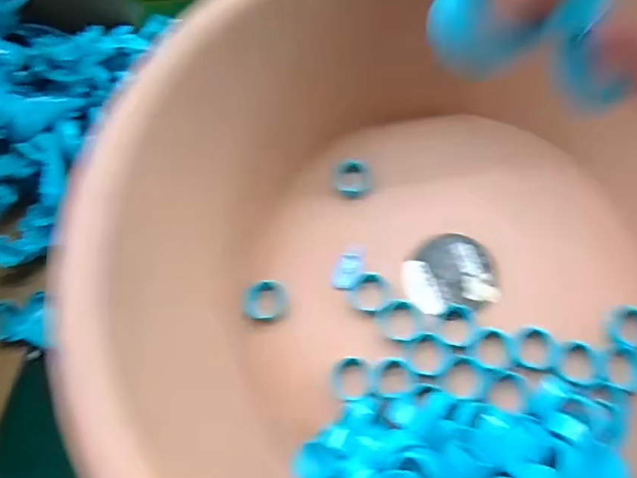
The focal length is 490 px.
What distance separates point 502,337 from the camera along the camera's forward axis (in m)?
0.296

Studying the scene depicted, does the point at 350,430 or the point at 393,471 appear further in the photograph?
the point at 350,430

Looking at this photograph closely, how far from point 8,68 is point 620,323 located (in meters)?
0.532

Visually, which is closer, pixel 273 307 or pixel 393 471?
pixel 393 471

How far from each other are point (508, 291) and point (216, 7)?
0.281 metres

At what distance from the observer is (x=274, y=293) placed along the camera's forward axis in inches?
13.43

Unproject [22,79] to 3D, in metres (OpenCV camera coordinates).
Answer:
(-0.264, -0.145, 0.462)

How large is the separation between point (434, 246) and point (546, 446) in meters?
0.138

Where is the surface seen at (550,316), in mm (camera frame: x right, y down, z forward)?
(173, 57, 352)

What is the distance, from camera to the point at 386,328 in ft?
1.045

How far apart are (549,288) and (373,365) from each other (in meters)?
0.150

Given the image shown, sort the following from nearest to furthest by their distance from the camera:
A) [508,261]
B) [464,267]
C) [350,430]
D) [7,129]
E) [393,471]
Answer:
[393,471] < [350,430] < [464,267] < [508,261] < [7,129]

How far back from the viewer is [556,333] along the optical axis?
350 mm

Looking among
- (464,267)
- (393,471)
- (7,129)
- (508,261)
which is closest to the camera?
(393,471)

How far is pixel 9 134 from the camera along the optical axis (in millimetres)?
428

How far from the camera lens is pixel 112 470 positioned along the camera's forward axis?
0.202 m

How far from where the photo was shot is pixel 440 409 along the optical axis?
0.277m

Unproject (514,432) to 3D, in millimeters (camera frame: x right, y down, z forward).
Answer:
(104, 101, 255)

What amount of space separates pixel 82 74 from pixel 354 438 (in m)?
0.378

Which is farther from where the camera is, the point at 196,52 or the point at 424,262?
the point at 424,262

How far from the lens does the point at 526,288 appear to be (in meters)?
0.362

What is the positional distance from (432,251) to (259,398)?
0.145m

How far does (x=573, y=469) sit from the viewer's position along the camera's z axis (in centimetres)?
23.4
